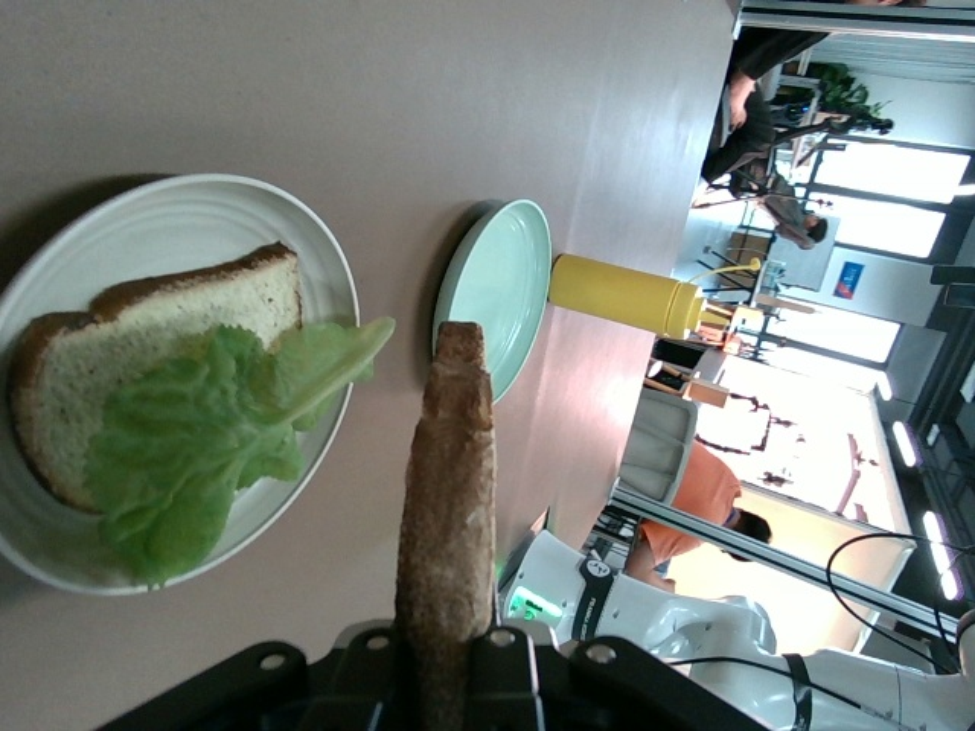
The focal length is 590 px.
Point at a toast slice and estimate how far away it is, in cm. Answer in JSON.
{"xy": [72, 357], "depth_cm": 22.8}
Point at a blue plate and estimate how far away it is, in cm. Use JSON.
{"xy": [495, 280], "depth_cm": 56.2}
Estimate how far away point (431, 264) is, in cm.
46.6
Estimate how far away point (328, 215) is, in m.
0.351
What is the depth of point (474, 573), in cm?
11.9
